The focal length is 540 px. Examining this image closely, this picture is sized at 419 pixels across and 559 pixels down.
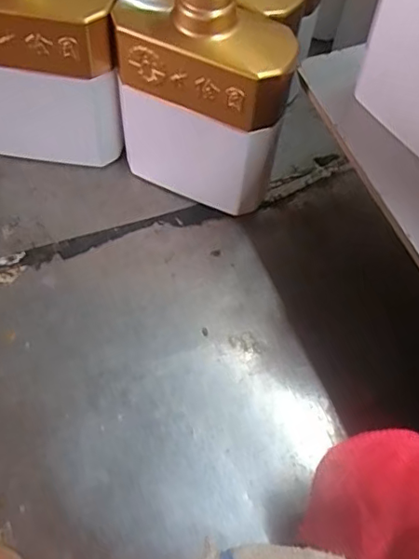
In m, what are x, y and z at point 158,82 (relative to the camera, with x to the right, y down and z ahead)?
(-0.031, -0.122, 0.332)

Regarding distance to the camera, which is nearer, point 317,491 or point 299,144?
point 317,491

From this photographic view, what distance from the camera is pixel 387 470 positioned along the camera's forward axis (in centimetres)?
23.7

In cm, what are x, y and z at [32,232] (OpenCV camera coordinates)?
(-12.9, -3.4, 39.5)

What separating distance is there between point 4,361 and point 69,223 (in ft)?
0.36

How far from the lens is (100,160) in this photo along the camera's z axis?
42.8 cm

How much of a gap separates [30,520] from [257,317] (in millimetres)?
182

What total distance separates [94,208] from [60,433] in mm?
167

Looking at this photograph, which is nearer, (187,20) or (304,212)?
(187,20)

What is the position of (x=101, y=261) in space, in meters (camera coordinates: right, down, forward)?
(-0.078, -0.013, 0.391)

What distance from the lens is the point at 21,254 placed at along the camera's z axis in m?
0.39

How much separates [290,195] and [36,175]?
19.9cm

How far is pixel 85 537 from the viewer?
30.3 centimetres

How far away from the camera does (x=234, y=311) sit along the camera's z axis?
0.37 meters

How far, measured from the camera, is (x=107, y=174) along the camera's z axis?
0.43 metres

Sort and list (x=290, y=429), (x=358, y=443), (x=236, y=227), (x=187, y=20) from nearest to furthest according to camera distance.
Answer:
(x=358, y=443) → (x=187, y=20) → (x=290, y=429) → (x=236, y=227)

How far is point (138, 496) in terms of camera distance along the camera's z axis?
0.32 metres

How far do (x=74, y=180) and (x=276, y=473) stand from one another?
0.858 ft

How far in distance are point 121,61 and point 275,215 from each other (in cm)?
15.8

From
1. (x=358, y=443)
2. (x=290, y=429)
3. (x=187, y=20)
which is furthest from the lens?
(x=290, y=429)

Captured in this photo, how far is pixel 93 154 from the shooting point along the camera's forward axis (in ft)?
1.39

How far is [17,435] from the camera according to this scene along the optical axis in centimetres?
32.8

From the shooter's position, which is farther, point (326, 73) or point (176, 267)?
point (176, 267)
